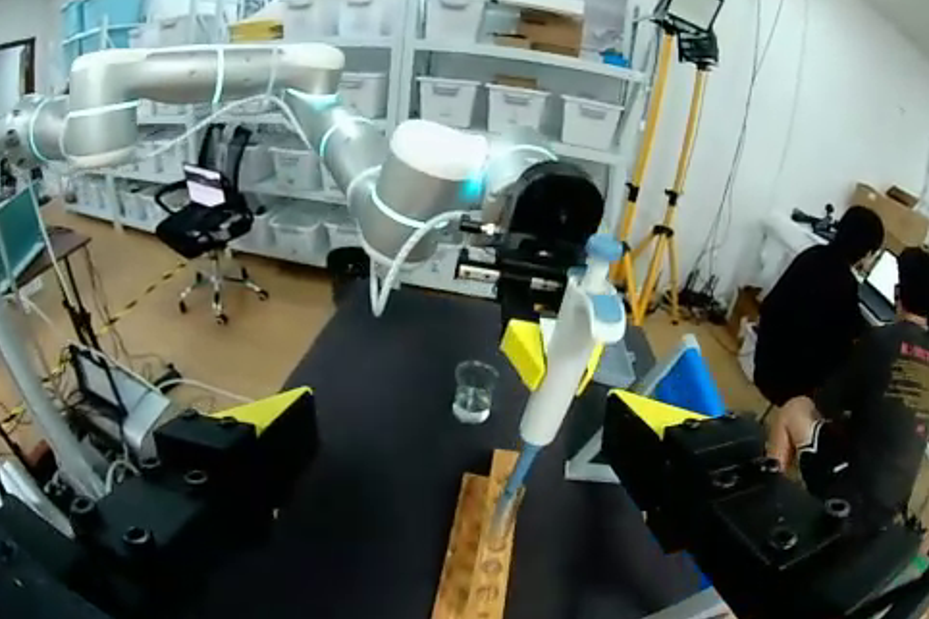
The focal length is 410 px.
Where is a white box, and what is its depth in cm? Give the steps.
Location: (448, 99)
Edges: (420, 99), (472, 104)
Apparent span = sqrt((472 - 420)^2 + (104 - 99)^2) = 52 px
Actual span ≈ 24.7 cm
Depth = focal length * actual span / apparent span = 410 * 24.7 / 52 = 194.8 cm
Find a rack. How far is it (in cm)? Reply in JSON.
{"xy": [413, 53], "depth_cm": 176.0}
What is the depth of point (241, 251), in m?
2.502
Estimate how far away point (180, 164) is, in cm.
220.4
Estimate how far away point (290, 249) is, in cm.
226.3
